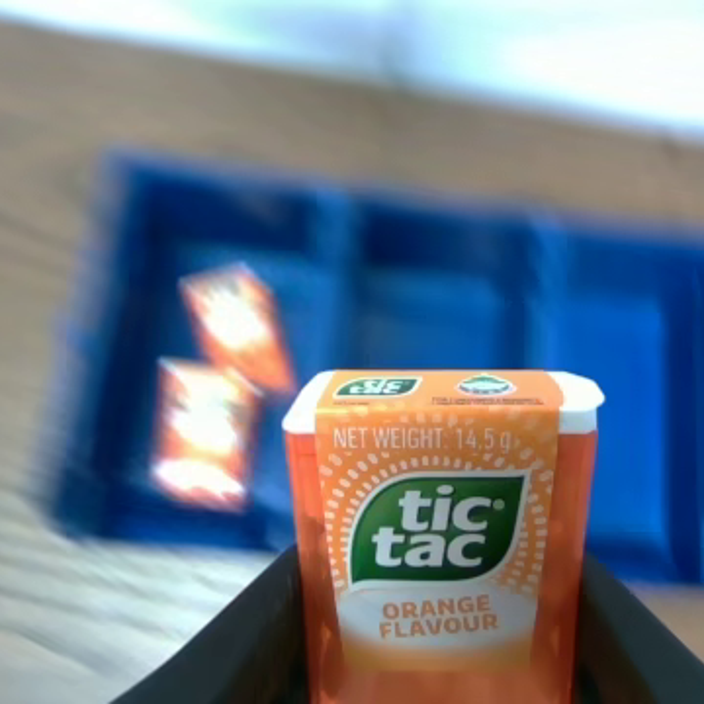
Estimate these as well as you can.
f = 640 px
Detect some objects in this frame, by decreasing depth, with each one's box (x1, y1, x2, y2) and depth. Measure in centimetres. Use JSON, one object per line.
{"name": "orange candy packet", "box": [180, 264, 295, 393], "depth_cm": 32.1}
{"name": "orange candy packet", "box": [151, 360, 260, 510], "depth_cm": 30.1}

